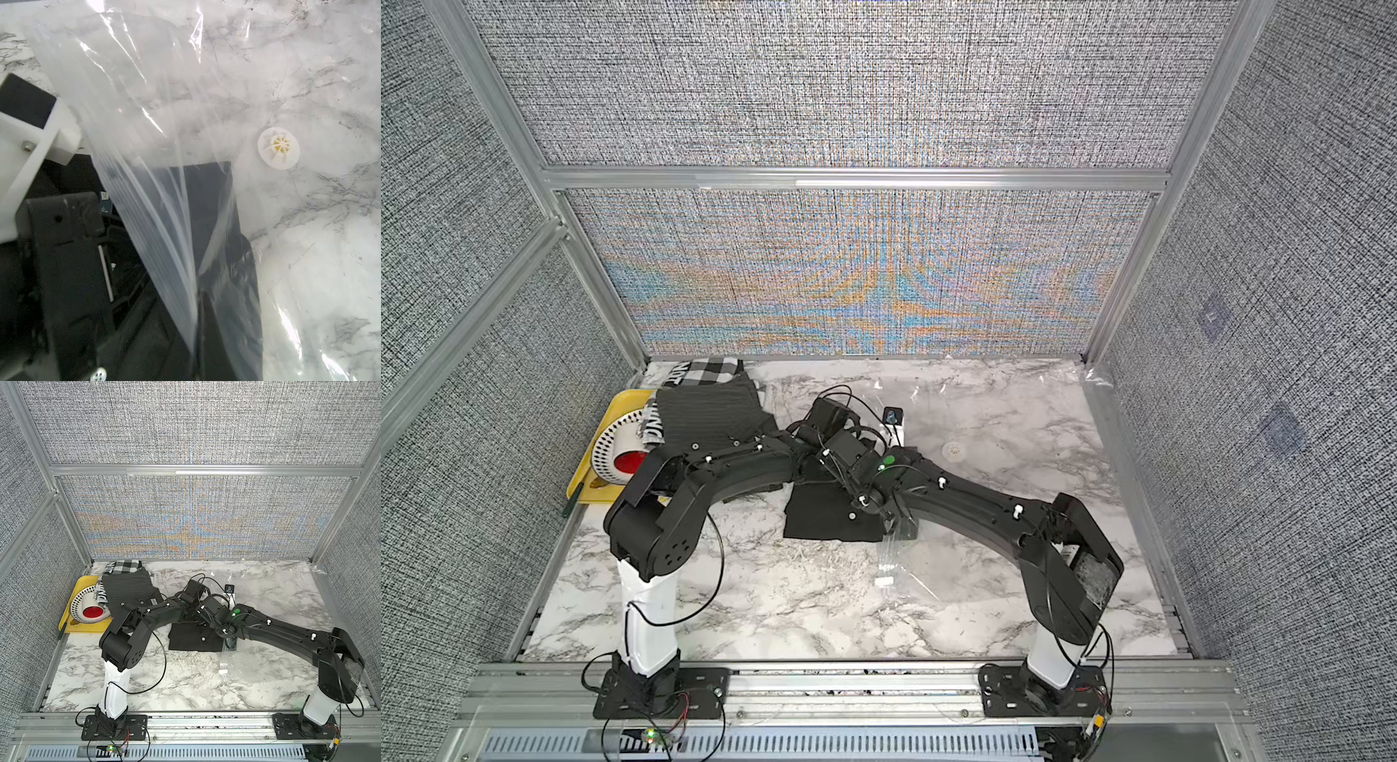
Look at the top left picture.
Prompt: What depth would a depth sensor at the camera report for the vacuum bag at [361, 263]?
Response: ~9.3 inches

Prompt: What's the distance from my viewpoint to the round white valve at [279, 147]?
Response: ~10.8 inches

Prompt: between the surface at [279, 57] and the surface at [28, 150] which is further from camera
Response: The surface at [279, 57]

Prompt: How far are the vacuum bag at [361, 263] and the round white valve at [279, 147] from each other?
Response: ~6.1 inches

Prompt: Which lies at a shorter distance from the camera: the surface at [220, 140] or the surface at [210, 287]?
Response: The surface at [210, 287]

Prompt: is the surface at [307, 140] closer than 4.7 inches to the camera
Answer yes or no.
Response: No

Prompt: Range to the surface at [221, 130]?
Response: ~11.1 inches

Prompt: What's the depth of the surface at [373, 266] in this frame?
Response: ~9.2 inches

